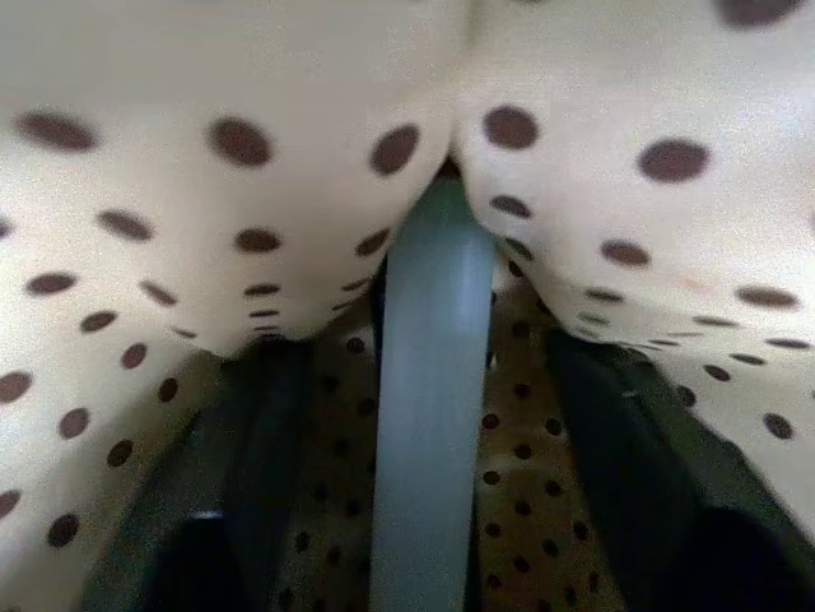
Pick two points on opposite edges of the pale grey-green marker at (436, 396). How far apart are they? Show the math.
Actual span ≈ 1.8 cm
Edges: (380, 392), (482, 401)
Span in the image = √((482 - 380)² + (401 - 392)²) = 102 px
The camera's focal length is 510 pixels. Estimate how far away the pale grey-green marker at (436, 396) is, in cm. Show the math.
Distance = focal length · actual span / span in the image = 510 · 1.8 / 102 = 9.0 cm
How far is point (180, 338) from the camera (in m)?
0.078
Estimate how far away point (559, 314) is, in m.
0.082
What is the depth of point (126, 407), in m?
0.074
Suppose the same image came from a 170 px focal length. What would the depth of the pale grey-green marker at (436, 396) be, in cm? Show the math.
Distance = focal length · actual span / span in the image = 170 · 1.8 / 102 = 3.0 cm
